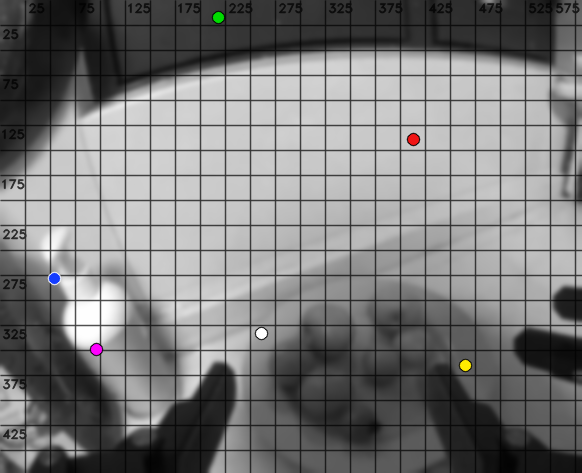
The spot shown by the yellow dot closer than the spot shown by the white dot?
yes
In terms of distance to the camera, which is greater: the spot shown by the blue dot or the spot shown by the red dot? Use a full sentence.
Of the spot shown by the blue dot and the spot shown by the red dot, the camera is farther from the spot shown by the red dot.
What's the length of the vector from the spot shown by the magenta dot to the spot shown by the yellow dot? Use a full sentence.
The distance from the spot shown by the magenta dot to the spot shown by the yellow dot is 297 mm.
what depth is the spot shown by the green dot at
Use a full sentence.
The estimated depth of the spot shown by the green dot from the camera is 295 mm.
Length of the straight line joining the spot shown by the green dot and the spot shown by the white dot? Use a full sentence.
The distance of the spot shown by the green dot from the spot shown by the white dot is about 317 mm.
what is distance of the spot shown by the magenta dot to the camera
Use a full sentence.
As far as I can tell, the spot shown by the magenta dot is 211 mm from the camera.
